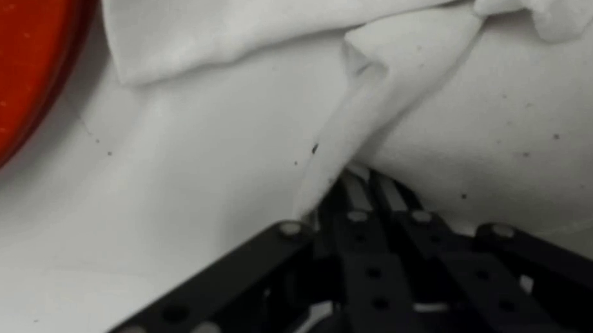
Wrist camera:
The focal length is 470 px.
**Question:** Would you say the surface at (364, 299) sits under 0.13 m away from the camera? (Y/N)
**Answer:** Y

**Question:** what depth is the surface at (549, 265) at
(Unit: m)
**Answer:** It's 0.113 m away.

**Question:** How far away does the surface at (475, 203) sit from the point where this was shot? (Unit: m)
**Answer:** It's roughly 0.173 m from the lens.

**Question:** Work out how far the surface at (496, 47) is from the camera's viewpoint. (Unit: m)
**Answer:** That's 0.161 m.

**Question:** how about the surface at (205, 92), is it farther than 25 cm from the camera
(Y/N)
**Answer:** N

